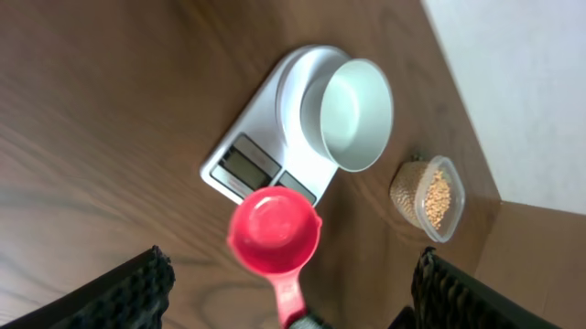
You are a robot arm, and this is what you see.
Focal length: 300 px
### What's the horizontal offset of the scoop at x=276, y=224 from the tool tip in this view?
That's 1.3 centimeters left.

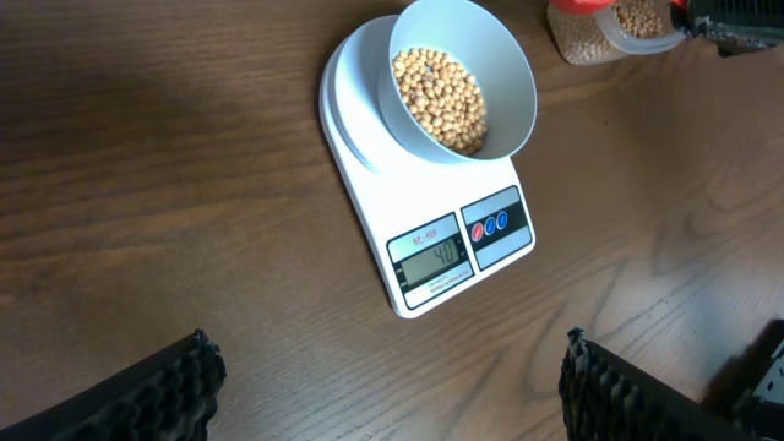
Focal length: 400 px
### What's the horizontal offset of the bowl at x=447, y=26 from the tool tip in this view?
That's 4.0 centimeters right.

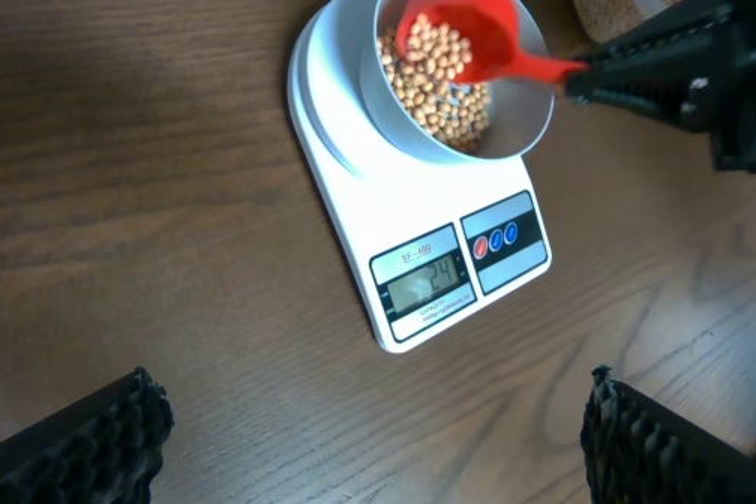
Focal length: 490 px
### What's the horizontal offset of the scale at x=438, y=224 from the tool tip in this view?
That's 3.8 centimeters right.

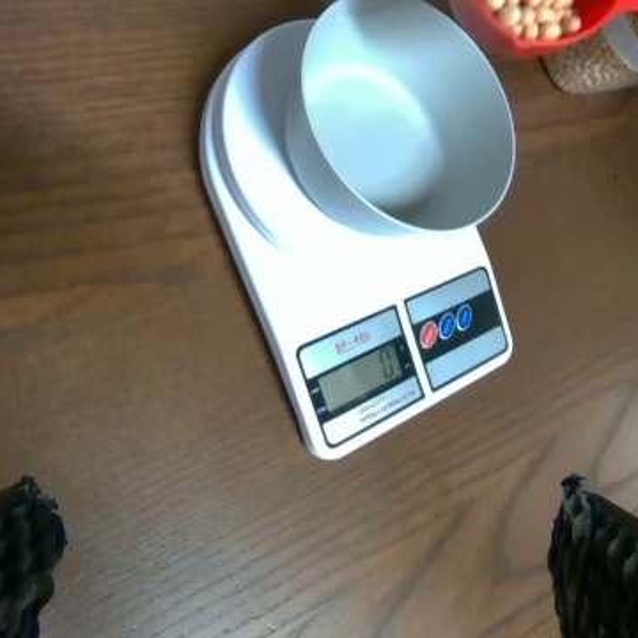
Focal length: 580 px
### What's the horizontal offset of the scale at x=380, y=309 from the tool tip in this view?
That's 3.8 centimeters right.

